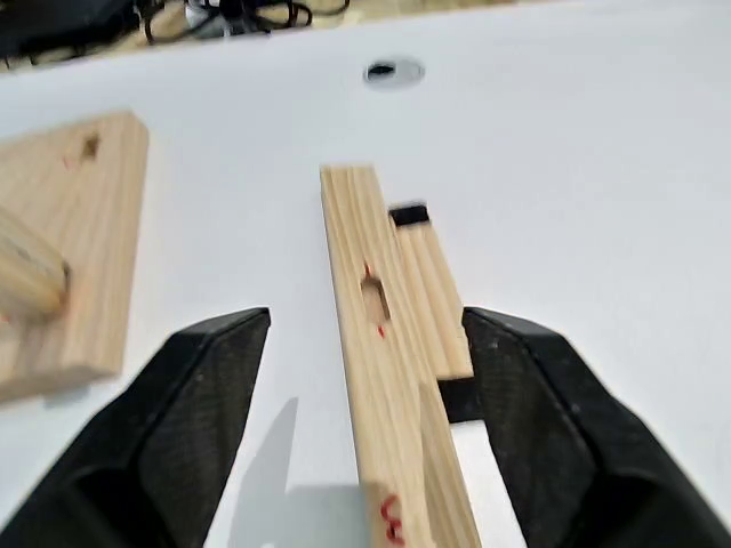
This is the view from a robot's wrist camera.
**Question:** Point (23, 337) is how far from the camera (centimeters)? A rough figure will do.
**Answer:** 17 centimeters

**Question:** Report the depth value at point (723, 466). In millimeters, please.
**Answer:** 135 millimeters

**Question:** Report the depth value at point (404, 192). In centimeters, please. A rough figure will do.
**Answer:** 23 centimeters

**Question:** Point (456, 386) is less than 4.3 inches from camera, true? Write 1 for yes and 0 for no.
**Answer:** 0

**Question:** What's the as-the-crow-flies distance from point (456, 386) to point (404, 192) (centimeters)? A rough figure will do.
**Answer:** 14 centimeters

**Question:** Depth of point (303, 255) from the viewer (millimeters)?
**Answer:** 211 millimeters

